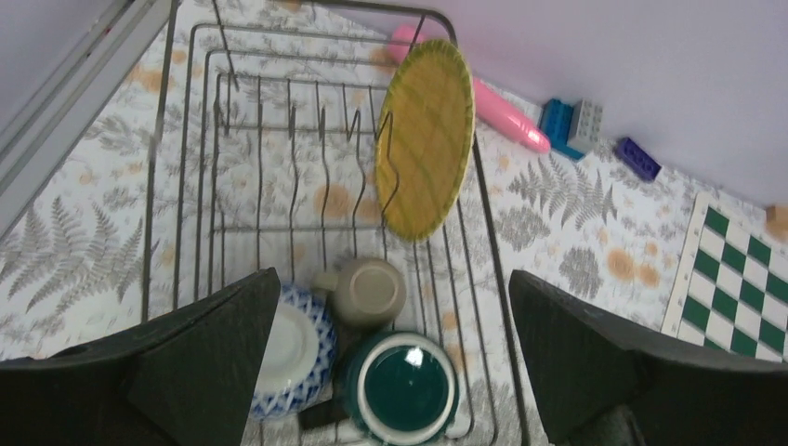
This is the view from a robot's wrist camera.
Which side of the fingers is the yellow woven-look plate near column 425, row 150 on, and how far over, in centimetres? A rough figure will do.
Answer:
right by 3 centimetres
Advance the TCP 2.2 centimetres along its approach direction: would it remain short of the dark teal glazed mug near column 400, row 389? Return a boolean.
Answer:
false
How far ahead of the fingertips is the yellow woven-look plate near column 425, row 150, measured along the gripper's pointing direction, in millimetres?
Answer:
206 millimetres
